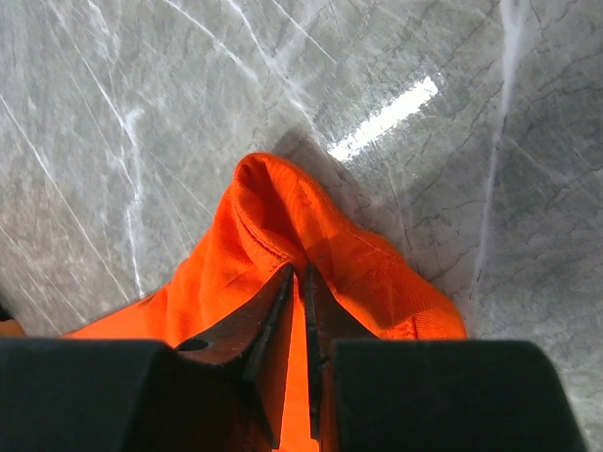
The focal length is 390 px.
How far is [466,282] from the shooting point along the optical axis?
0.12 meters

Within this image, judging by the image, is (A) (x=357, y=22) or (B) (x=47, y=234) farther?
(B) (x=47, y=234)

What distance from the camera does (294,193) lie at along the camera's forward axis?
0.14 m

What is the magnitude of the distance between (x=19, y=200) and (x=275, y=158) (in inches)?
11.68

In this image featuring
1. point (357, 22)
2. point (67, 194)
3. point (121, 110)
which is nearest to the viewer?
point (357, 22)

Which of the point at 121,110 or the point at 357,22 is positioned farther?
the point at 121,110

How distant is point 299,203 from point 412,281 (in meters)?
0.05

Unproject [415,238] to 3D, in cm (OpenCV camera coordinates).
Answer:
(3.9, 0.4, 12.9)

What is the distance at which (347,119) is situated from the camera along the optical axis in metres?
0.12

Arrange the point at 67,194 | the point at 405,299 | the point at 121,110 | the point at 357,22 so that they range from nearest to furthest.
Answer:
the point at 357,22
the point at 405,299
the point at 121,110
the point at 67,194

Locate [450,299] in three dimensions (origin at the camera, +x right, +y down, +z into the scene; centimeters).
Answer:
(5.2, 2.6, 13.2)

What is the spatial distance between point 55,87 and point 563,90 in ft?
0.78

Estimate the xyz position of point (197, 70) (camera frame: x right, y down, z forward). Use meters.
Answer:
(-0.040, -0.060, 0.150)

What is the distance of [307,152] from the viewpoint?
0.14 metres

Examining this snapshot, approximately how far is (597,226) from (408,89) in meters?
0.06

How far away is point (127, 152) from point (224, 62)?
0.298 ft

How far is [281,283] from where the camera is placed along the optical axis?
0.430ft

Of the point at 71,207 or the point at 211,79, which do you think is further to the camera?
the point at 71,207

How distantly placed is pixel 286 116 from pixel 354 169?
31mm

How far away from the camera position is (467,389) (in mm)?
31

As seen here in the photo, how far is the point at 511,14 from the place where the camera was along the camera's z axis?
3.44 inches

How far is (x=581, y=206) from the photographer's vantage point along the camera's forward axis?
0.10 meters

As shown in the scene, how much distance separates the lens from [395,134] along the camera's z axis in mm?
116
